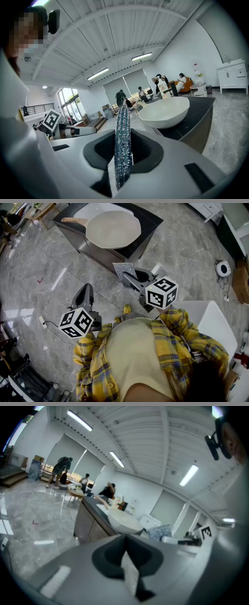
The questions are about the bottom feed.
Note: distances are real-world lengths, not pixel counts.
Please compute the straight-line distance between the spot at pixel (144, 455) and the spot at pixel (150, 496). 2.08 m
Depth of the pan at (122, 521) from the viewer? 0.56 m
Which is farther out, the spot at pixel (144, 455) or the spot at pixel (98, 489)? The spot at pixel (98, 489)
